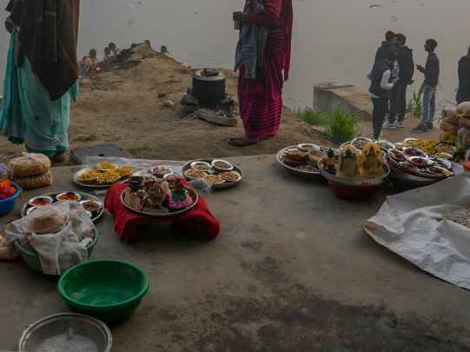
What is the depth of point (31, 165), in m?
3.930
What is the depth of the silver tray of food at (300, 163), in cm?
447.7
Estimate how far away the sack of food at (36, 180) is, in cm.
394.5
